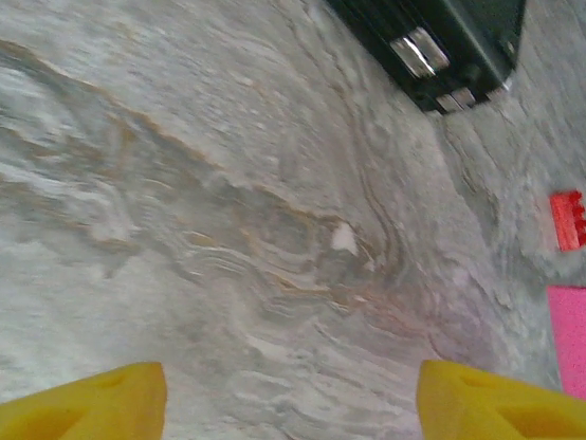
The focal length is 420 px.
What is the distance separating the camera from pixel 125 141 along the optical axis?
169 millimetres

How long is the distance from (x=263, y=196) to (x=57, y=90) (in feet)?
0.329

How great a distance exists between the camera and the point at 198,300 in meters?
0.182

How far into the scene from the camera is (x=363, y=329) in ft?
0.817

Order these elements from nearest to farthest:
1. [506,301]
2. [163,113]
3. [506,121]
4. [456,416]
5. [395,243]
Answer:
[456,416] → [163,113] → [395,243] → [506,301] → [506,121]

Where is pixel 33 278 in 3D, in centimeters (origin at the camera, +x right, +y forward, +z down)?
(-9.1, 14.3, 2.1)

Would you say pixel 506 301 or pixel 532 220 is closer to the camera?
pixel 506 301

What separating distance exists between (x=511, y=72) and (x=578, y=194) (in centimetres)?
27.2

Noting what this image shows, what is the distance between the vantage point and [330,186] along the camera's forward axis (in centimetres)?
24.3

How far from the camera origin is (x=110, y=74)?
168mm

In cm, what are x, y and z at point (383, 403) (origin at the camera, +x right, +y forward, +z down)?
(5.6, 25.4, 11.4)

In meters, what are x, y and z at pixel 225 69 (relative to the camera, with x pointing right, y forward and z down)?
(-0.033, 0.205, -0.074)

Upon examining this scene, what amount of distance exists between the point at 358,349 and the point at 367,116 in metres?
0.146

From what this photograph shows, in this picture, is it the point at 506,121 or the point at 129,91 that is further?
the point at 506,121

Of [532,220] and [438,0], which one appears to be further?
[532,220]

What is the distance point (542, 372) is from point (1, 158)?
472 mm

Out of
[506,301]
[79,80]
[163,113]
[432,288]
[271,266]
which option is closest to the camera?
[79,80]

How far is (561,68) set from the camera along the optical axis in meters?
0.536

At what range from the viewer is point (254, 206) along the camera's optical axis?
207mm

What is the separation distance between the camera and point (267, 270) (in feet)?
0.681

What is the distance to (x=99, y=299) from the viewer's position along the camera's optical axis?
0.512 ft

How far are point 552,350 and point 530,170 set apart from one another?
0.189m

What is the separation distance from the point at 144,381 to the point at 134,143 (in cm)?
11.7
